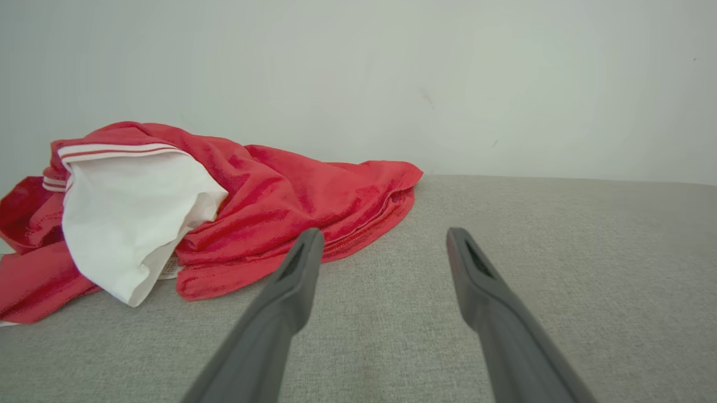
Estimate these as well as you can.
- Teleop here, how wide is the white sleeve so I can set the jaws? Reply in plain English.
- The white sleeve: about 102 millimeters.
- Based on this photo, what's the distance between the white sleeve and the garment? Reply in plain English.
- approx 120 millimeters
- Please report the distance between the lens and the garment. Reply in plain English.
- Maybe 271 millimeters.
